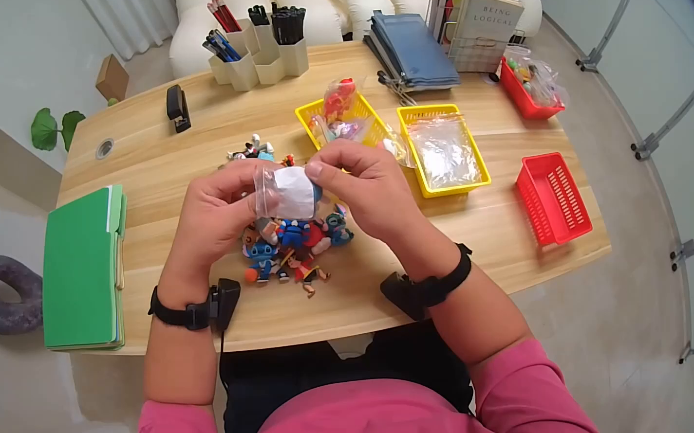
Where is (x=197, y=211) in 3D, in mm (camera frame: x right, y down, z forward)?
(-153, -7, 284)

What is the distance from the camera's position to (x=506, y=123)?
0.55m

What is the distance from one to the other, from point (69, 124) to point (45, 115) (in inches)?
6.86

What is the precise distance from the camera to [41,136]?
72.5cm

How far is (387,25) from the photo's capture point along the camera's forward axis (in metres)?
0.56

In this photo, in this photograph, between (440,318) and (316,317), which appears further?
(316,317)

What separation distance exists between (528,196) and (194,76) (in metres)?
0.72

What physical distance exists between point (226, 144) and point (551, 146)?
0.67 meters

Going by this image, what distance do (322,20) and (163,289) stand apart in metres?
1.37

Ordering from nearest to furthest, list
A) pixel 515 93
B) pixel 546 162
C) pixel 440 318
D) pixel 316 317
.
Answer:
pixel 440 318 → pixel 316 317 → pixel 546 162 → pixel 515 93

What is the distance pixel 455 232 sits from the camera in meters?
0.46

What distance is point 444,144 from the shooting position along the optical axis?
1.443 ft

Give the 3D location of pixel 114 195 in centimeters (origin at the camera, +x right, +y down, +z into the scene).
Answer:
(-41.9, -4.6, 42.8)

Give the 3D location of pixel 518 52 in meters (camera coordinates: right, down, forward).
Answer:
(0.410, -0.375, 0.531)

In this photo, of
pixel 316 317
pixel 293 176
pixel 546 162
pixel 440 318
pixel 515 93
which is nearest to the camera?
pixel 293 176

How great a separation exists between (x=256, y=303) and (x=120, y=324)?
0.24 metres

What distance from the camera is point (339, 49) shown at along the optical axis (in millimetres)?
604

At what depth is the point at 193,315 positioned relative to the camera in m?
0.30

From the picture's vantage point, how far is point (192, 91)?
1.793 ft

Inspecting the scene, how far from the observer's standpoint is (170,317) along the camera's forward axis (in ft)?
0.96

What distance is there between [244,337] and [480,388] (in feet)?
1.09

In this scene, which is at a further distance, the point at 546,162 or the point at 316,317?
the point at 546,162
